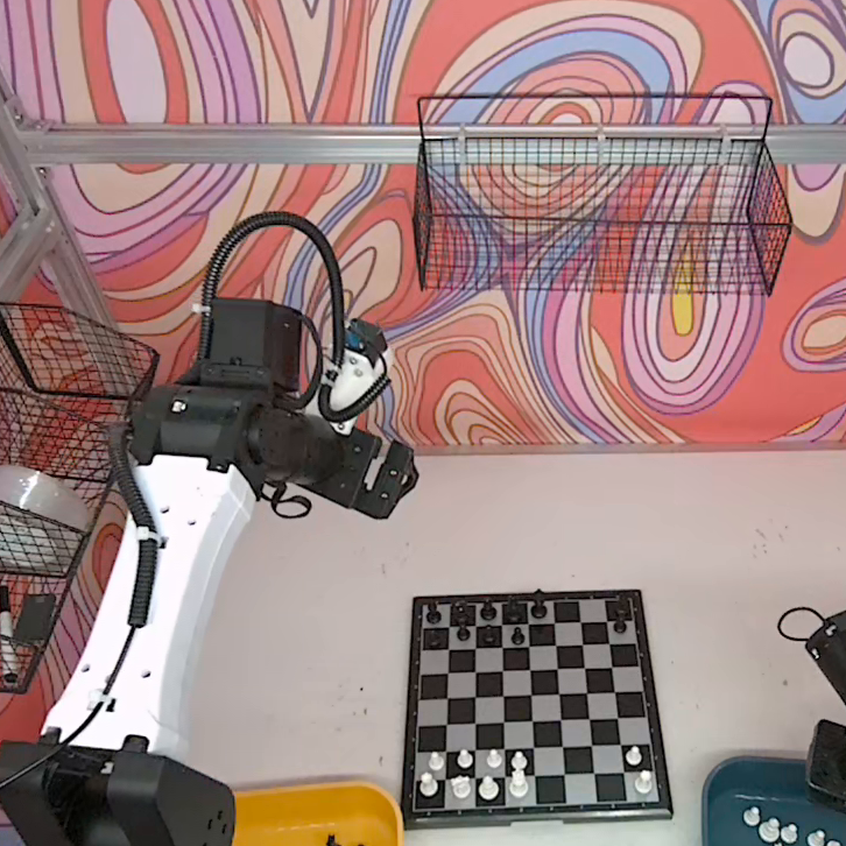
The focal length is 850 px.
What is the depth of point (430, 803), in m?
0.887
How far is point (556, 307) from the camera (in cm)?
111.4
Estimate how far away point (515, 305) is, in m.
1.111
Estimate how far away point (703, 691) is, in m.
0.993
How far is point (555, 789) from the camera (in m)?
0.897
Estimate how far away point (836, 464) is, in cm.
128.1
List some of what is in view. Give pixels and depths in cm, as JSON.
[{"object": "black white chess board", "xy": [523, 707], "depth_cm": 95.6}]
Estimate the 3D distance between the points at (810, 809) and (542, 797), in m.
0.278
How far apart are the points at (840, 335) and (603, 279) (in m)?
0.335
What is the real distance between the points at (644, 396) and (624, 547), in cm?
23.7
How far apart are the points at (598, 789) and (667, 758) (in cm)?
8.6
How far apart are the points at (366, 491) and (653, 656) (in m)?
0.445
